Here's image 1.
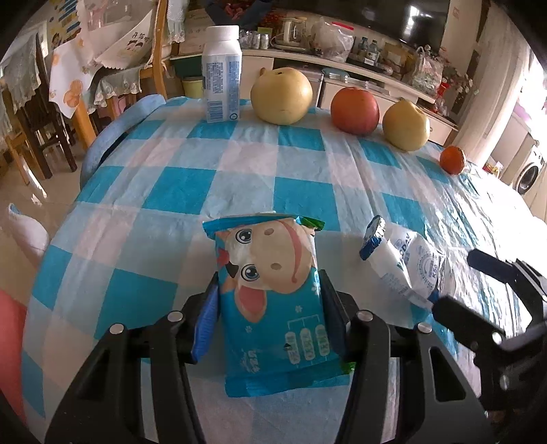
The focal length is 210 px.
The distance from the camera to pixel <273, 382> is 0.081 m.
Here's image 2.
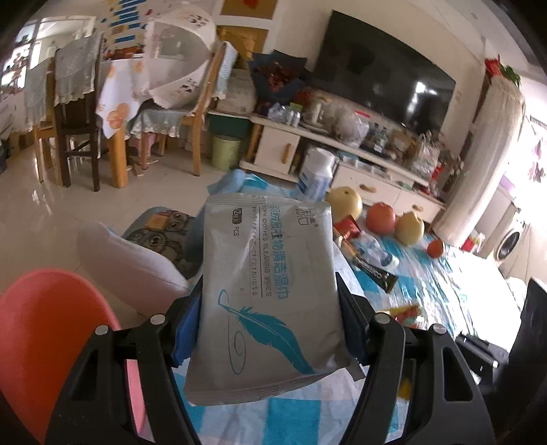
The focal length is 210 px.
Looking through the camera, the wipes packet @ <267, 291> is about 0.097 m away.
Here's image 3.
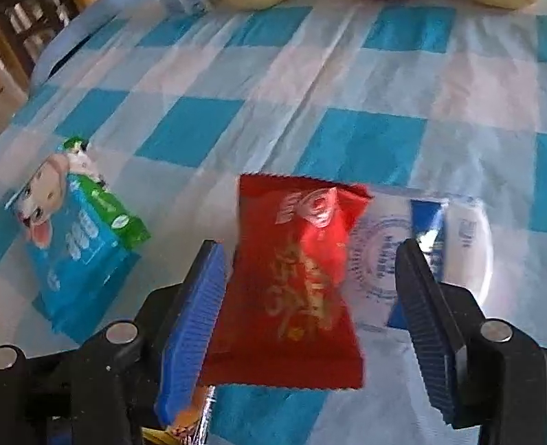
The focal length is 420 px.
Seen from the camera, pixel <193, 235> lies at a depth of 0.201 m.
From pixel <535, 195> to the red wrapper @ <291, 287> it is 0.112 m.
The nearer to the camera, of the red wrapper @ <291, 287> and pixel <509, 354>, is pixel <509, 354>.
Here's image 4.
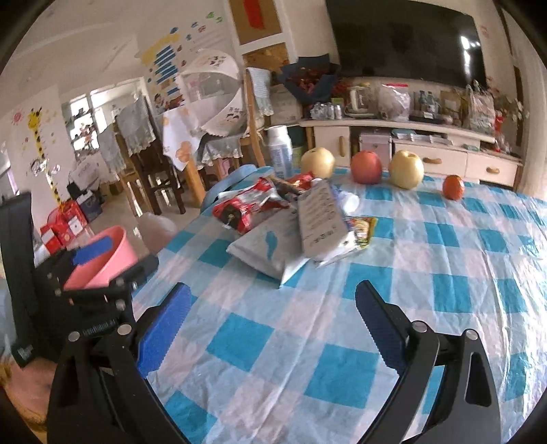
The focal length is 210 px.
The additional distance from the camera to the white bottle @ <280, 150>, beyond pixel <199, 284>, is 0.172 m.
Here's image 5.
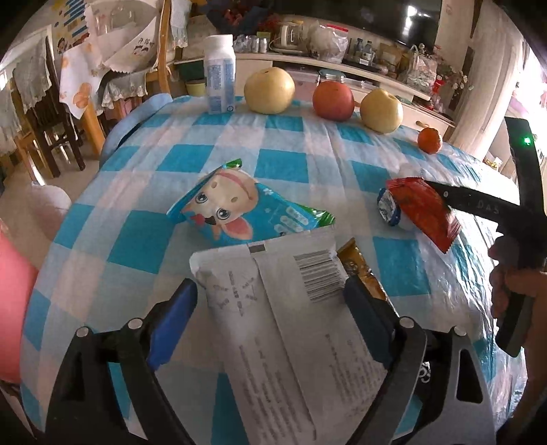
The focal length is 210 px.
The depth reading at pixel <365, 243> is 0.163 m.
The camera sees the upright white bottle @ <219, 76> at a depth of 0.248 m.
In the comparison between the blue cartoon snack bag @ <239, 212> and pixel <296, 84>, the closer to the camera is the blue cartoon snack bag @ <239, 212>.
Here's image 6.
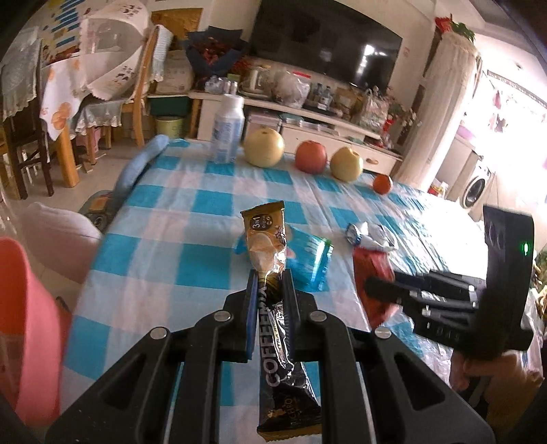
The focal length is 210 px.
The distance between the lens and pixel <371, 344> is 0.060 m.
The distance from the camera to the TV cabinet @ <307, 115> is 1.273 m.
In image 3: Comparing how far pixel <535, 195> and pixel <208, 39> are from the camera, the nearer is pixel <535, 195>.
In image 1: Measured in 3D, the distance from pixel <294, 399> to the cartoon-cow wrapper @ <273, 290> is 0.067 m.
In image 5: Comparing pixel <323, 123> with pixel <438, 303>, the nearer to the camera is pixel <438, 303>.
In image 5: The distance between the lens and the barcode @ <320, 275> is 0.115 m.
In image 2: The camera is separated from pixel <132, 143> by 1.253 m.
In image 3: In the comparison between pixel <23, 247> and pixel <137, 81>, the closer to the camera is pixel <23, 247>.
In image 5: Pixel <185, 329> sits 0.111 m from the camera.
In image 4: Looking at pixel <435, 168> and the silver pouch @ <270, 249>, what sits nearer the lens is the silver pouch @ <270, 249>.
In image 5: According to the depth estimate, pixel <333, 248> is 0.126 m from the camera.
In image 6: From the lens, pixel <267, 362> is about 0.082 m away.
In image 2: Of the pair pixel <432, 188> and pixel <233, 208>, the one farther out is pixel <432, 188>.
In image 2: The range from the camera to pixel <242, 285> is 0.098 m.
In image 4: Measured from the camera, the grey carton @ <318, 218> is 0.241 m away.
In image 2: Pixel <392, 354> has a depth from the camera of 0.050 m.
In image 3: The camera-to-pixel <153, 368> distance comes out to 0.077 m.
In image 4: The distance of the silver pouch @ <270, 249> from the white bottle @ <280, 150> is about 0.268 m.
